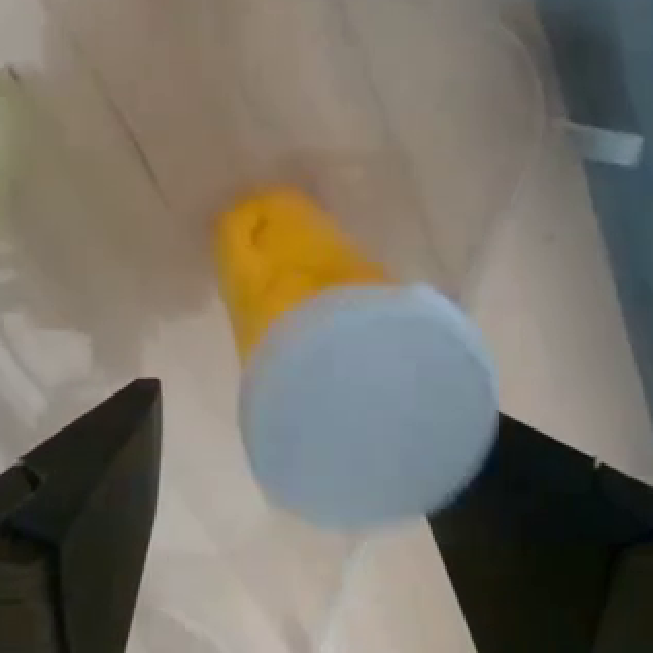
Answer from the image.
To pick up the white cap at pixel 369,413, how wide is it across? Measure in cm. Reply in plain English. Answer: Around 2.7 cm, I'd say.
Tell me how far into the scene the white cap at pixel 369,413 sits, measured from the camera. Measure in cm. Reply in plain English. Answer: It's about 7.1 cm away.
